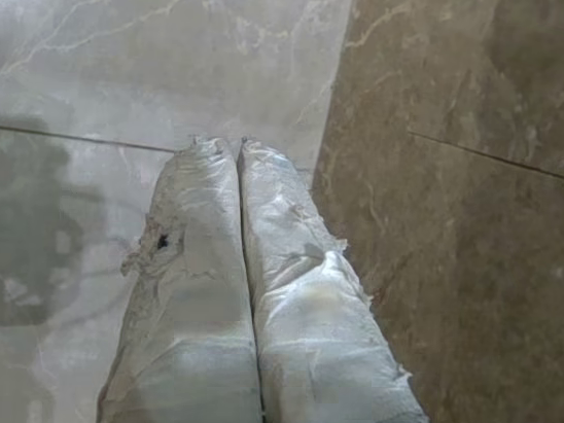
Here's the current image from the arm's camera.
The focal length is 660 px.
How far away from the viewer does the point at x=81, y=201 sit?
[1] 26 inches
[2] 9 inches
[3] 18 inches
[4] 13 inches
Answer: [1] 26 inches
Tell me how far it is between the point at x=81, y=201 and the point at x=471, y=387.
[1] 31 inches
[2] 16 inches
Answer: [2] 16 inches
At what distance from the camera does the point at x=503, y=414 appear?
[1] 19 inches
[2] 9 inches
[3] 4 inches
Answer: [1] 19 inches
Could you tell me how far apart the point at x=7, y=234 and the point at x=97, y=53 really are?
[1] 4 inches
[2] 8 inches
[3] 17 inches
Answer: [2] 8 inches
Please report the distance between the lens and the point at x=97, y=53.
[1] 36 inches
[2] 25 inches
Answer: [2] 25 inches
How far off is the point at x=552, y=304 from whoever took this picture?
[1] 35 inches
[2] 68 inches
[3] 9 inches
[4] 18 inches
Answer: [4] 18 inches
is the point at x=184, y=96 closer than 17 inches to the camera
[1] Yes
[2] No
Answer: [2] No
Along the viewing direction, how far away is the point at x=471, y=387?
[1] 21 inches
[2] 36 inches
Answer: [1] 21 inches
